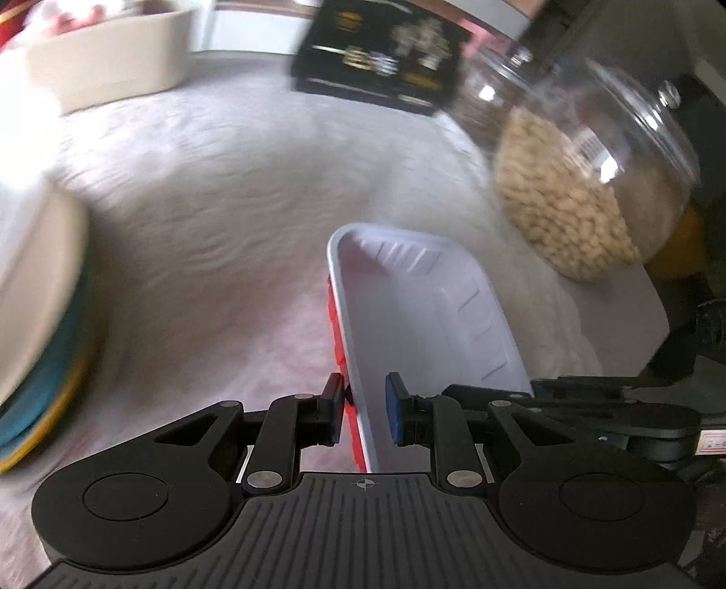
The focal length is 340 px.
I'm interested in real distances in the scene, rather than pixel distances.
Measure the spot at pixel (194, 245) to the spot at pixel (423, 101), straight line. 17.6 inches
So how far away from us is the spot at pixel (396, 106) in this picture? 19.2 inches
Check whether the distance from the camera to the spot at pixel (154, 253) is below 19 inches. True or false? true
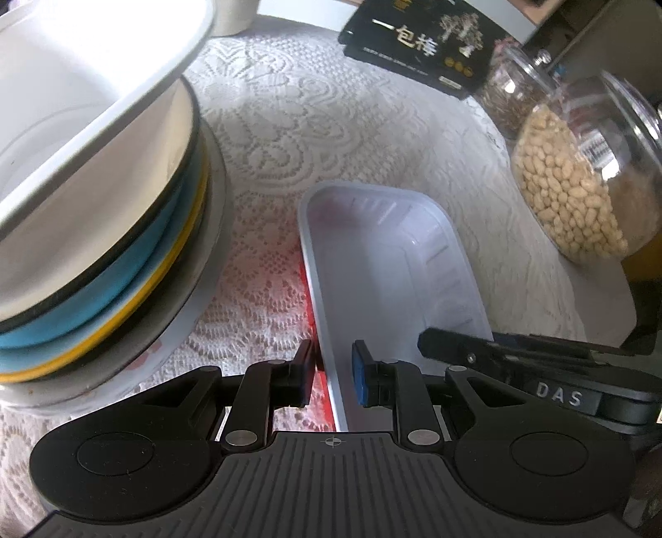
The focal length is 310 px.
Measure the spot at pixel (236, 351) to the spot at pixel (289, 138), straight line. 6.9 inches
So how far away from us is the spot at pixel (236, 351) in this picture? 6.1 inches
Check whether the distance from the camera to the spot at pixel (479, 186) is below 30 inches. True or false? true
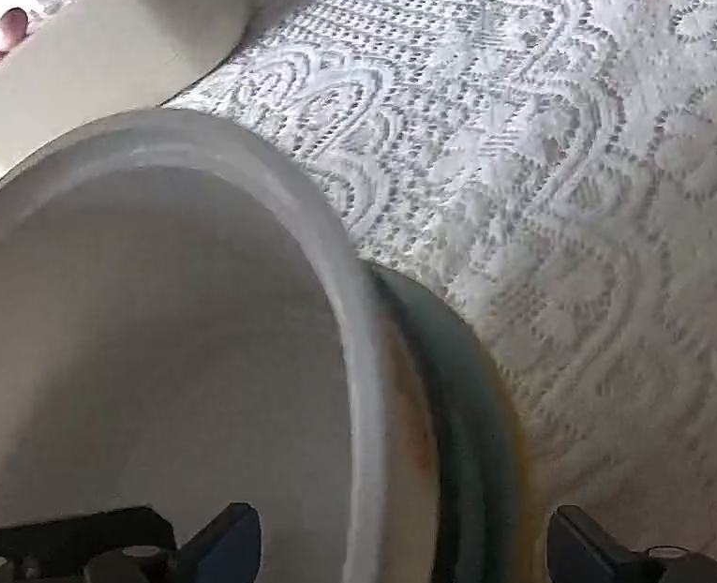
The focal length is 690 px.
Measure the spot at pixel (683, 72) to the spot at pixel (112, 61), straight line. 13.6 inches
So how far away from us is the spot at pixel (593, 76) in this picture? 10.5 inches
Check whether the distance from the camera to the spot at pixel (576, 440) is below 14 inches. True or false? true
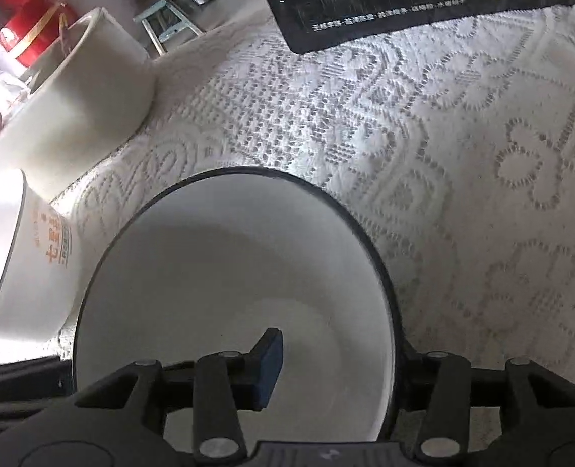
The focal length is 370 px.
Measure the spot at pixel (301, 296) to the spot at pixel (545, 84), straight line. 7.5 inches
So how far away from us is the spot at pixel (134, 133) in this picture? 12.8 inches
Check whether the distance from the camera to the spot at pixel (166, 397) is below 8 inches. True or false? true
